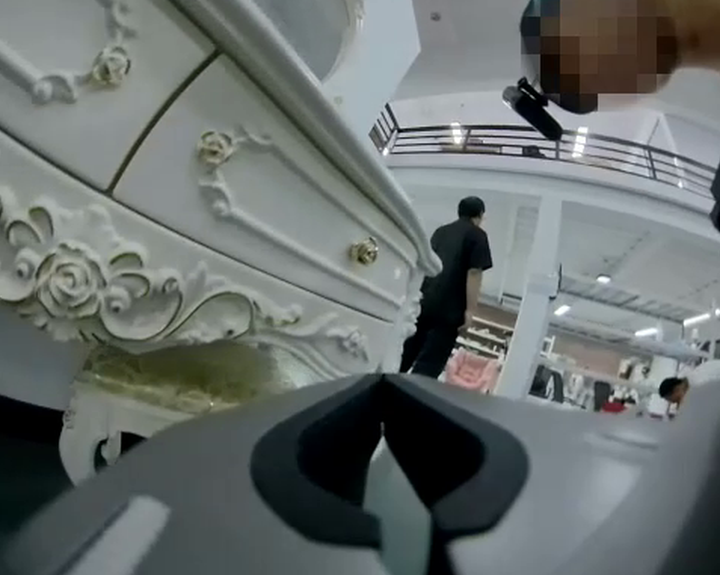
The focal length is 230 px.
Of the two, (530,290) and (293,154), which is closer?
(293,154)

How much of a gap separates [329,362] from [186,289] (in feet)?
0.545

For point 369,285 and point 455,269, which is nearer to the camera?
point 369,285

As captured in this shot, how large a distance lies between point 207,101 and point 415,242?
288 mm

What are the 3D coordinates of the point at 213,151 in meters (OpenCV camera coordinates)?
(-0.096, -0.085, 0.118)

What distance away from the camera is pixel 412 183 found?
106.87 inches

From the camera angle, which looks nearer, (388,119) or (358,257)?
(358,257)

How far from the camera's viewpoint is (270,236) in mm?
171

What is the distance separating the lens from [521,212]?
2344 millimetres

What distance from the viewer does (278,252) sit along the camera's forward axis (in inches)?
7.07

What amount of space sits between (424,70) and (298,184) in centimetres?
488.0

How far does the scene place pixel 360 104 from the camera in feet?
2.090

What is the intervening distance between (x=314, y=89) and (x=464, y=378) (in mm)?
3531

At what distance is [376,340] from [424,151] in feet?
11.308

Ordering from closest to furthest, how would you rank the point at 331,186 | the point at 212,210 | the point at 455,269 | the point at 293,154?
1. the point at 212,210
2. the point at 293,154
3. the point at 331,186
4. the point at 455,269

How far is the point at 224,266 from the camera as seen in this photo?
0.489 feet

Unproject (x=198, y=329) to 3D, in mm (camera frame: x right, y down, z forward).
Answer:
(-111, 31, 141)

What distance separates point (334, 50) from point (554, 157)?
119.89 inches

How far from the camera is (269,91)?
124 millimetres

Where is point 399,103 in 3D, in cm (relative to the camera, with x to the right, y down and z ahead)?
(76.0, -372.1, 369.3)

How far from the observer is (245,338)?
6.82 inches

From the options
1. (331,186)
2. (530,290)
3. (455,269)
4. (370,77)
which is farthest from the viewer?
(530,290)

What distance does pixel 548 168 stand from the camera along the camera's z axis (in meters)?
1.799
